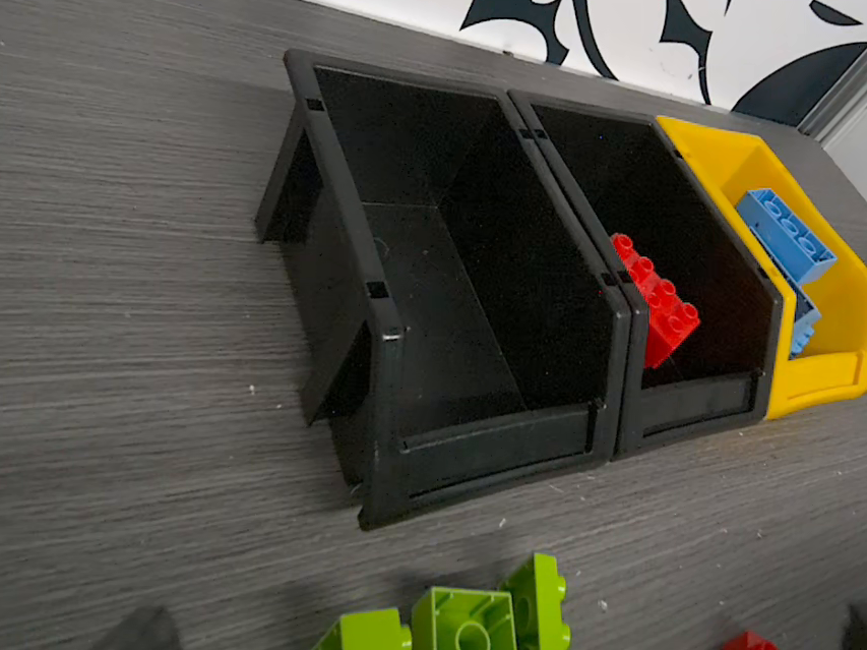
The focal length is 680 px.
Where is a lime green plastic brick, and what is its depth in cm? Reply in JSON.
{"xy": [461, 644], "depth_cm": 23.6}
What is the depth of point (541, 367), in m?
0.320
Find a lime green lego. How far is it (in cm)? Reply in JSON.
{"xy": [536, 584], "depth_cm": 24.6}
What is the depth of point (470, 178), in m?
0.372
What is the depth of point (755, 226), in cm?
44.3
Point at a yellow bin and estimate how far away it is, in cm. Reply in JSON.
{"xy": [733, 161], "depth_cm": 49.5}
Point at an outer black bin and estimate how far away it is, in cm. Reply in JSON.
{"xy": [461, 308], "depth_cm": 36.1}
